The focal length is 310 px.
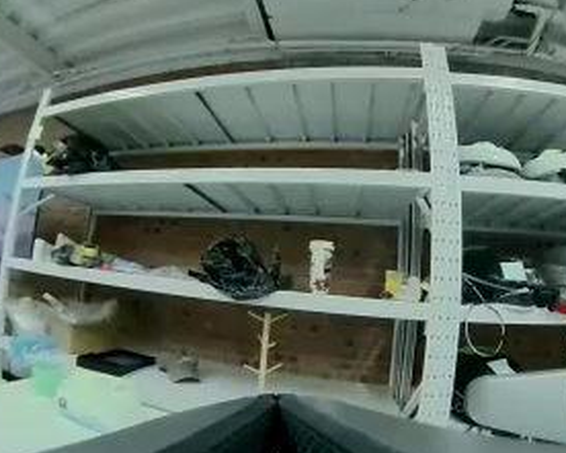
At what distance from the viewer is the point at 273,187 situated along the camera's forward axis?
1246mm

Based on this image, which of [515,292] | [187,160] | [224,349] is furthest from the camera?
[187,160]

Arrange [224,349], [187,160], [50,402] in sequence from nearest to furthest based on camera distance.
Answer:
[50,402]
[224,349]
[187,160]

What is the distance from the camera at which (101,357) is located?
117.9cm

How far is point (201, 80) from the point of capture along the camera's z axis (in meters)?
1.227

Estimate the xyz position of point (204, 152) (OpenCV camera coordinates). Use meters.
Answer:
(-0.490, -0.465, 1.878)

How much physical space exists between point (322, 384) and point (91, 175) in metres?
1.455

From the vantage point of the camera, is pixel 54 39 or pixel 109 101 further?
pixel 54 39

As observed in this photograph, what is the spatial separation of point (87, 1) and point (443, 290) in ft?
9.279

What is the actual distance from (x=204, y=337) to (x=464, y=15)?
2321mm

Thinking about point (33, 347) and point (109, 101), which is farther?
point (109, 101)

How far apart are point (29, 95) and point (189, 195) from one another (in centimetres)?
248.9

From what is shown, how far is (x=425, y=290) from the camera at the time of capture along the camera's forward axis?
3.510ft

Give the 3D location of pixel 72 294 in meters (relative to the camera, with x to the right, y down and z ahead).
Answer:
(-1.411, 0.444, 1.800)

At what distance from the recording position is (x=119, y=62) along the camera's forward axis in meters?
2.141

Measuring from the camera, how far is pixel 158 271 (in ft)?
4.097

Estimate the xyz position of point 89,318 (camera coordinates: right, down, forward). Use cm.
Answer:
(-90.6, 42.6, 126.1)

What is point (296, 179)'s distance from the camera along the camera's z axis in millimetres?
1046

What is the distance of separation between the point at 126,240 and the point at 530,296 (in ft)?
6.821

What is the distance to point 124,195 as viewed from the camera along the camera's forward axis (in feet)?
4.776

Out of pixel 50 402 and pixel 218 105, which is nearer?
pixel 50 402

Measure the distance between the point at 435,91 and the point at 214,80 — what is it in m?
0.864

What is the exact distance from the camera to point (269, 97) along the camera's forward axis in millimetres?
1333
